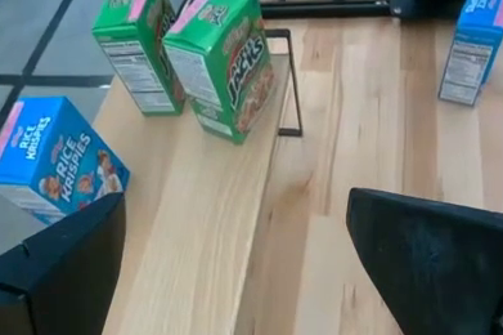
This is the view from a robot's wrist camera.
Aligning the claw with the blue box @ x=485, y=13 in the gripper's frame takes 281 mm right and 31 mm up.
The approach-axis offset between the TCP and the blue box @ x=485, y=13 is 340 mm.
